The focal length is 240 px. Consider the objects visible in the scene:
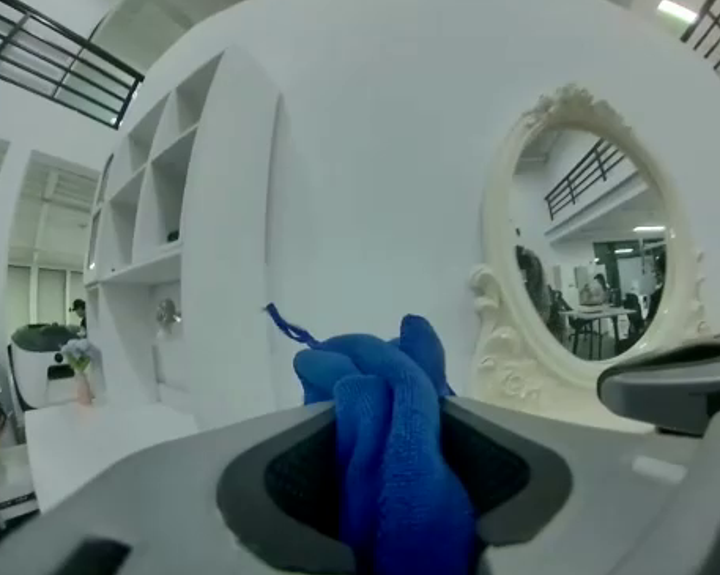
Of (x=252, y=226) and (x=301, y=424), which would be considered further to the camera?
(x=252, y=226)

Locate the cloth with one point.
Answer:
[393, 485]

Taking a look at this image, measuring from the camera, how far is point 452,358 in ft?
1.69

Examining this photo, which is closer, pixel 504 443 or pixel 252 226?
pixel 504 443

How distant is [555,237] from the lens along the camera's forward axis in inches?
17.15

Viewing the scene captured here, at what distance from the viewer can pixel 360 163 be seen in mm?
622

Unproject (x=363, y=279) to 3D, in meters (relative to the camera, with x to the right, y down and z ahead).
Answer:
(0.008, -0.020, 0.606)

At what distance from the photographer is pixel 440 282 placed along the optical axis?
1.746ft

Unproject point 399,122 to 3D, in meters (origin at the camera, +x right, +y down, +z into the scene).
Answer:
(0.100, -0.467, 0.581)

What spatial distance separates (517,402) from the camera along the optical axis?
417 mm

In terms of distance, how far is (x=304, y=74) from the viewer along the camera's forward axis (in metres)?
0.73

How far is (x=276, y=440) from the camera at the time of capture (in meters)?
0.07

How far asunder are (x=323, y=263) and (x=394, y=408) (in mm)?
580

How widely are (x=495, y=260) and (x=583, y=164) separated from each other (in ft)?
1.21

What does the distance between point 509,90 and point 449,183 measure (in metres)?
0.34

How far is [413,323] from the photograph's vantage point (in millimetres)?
125

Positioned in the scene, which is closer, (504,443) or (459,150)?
(504,443)

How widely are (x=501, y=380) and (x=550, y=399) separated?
13.1cm
